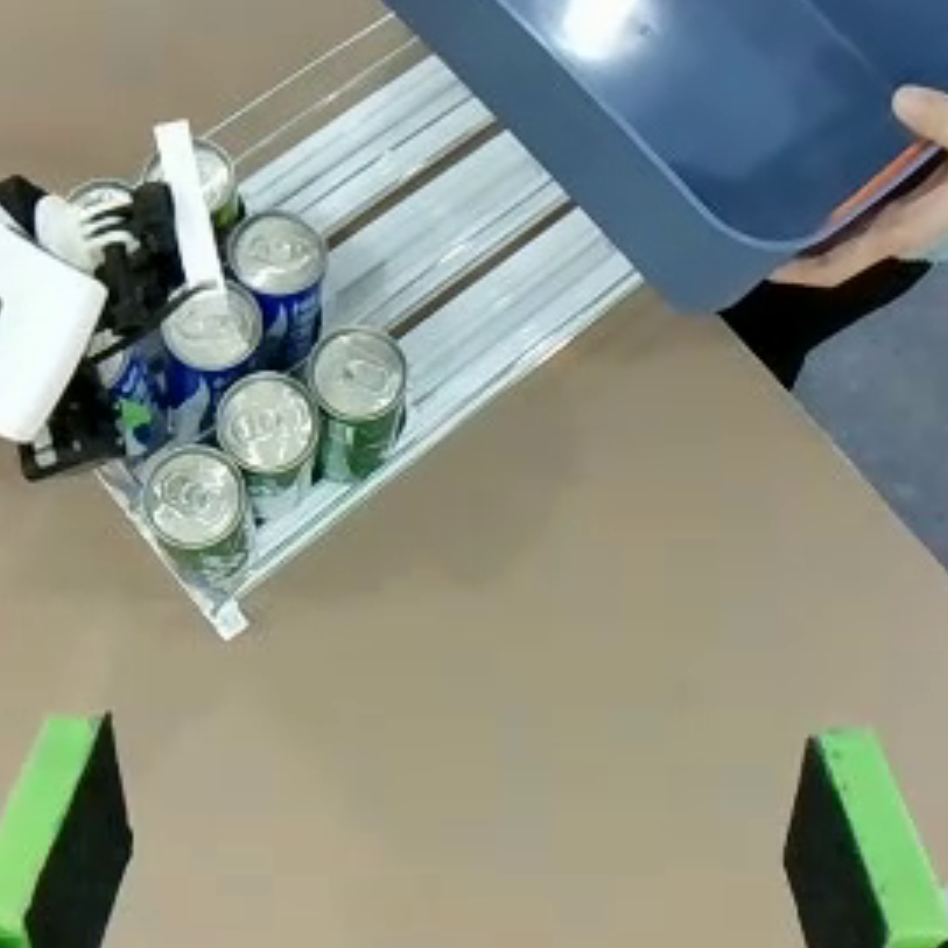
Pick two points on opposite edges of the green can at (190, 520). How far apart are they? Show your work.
True span ≈ 4.8 cm
Endpoints: (161, 540), (242, 486)
Span in pixels = √((242 - 161)² + (540 - 486)²) = 97 px
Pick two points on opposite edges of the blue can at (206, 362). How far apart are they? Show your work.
True span ≈ 4.5 cm
Endpoints: (166, 362), (253, 362)
Span in pixels = 253 - 166 = 87 px
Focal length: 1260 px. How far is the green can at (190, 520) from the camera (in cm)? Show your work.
Depth = focal length × true span / span in pixels = 1260 × 4.8 / 97 = 62.4 cm
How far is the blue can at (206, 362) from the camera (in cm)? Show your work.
Depth = focal length × true span / span in pixels = 1260 × 4.5 / 87 = 65.2 cm
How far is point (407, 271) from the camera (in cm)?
80.1
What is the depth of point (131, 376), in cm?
63.2
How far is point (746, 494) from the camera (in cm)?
77.8
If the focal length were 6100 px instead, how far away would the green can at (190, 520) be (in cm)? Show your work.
Depth = focal length × true span / span in pixels = 6100 × 4.8 / 97 = 301.9 cm
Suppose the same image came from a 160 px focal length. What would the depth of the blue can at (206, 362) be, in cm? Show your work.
Depth = focal length × true span / span in pixels = 160 × 4.5 / 87 = 8.3 cm
